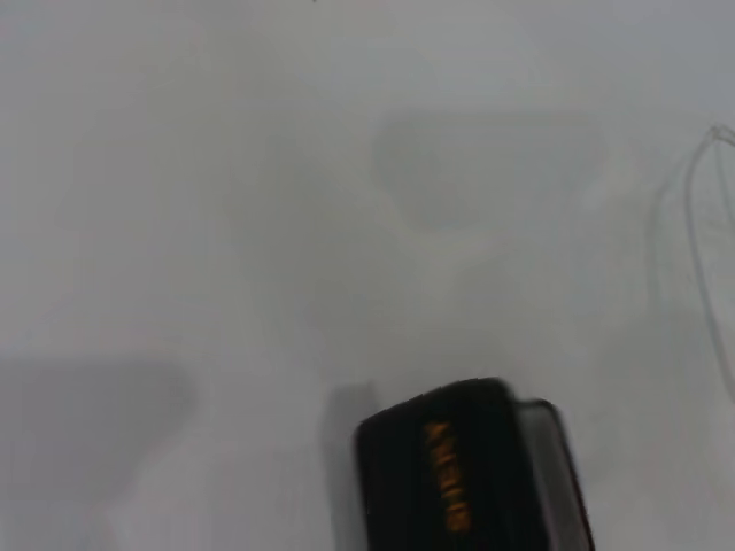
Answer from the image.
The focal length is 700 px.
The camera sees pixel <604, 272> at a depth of 0.30 m.
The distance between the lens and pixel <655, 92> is 0.34 m.
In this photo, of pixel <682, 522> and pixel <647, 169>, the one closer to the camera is pixel <682, 522>.
